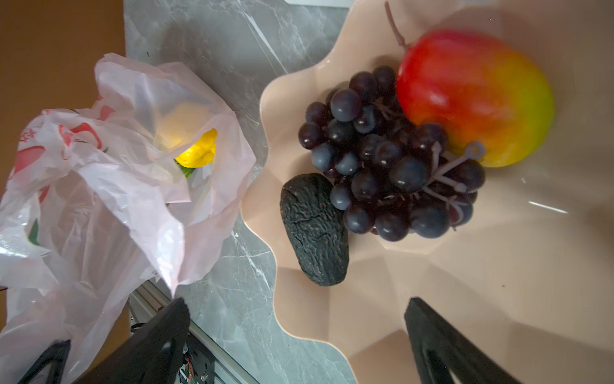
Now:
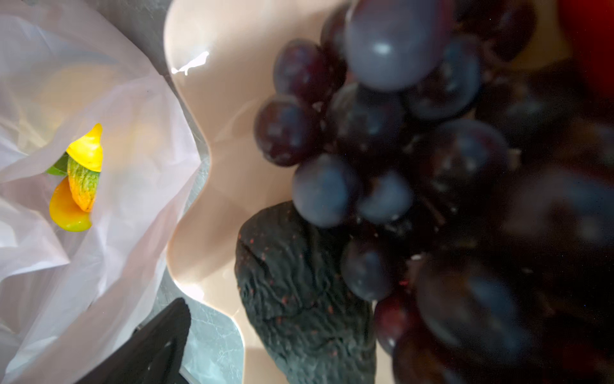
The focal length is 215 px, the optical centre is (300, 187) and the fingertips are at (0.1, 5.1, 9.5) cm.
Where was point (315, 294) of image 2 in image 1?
[318, 211]
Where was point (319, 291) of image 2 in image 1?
[321, 209]
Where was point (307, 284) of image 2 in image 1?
[315, 206]
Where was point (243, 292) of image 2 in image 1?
[284, 211]
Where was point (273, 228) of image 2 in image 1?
[300, 181]
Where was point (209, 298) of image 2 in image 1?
[258, 230]
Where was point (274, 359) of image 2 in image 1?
[296, 247]
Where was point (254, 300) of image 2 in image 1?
[290, 213]
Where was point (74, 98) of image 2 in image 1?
[189, 123]
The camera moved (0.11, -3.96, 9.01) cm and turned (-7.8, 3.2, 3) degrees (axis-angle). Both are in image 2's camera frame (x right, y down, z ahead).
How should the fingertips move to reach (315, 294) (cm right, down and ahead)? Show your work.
Match in image 1: (318, 211)
Lens distortion: small
Corrected for the turn = (318, 211) rotated by (7.8, -3.2, -3) degrees = (306, 181)
Shift in y = 181 - 294 = -113 px
Pixels from centre = 181 - 187 = -6 px
Depth = (focal length · move down - pixels from centre · move ahead) / shift = (215 · (-3.96) - (-6) · 9.01) / (-113) = (-851.4 - (-54.06)) / (-113) = -797.34 / (-113) = 7.1 cm
Right of the camera ≈ 0.5 cm
Down from the camera ≈ 3.3 cm
Offset = (right, down, depth) - fingertips = (0.5, 3.3, 7.1) - (0.1, 5.1, 9.5) = (0.4, -1.8, -2.4) cm
Would closing now pinch that exact spot? no
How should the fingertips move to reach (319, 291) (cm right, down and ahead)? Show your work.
Match in image 1: (321, 209)
Lens distortion: small
Corrected for the turn = (321, 209) rotated by (7.8, -3.2, -3) degrees = (309, 179)
Shift in y = 179 - 291 = -112 px
Pixels from centre = 179 - 187 = -8 px
Depth = (focal length · move down - pixels from centre · move ahead) / shift = (215 · (-3.96) - (-8) · 9.01) / (-112) = (-851.4 - (-72.08)) / (-112) = -779.32 / (-112) = 7.0 cm
Right of the camera ≈ 0.6 cm
Down from the camera ≈ 3.1 cm
Offset = (right, down, depth) - fingertips = (0.6, 3.1, 7.0) - (0.1, 5.1, 9.5) = (0.5, -2.0, -2.5) cm
Would closing now pinch that exact spot? no
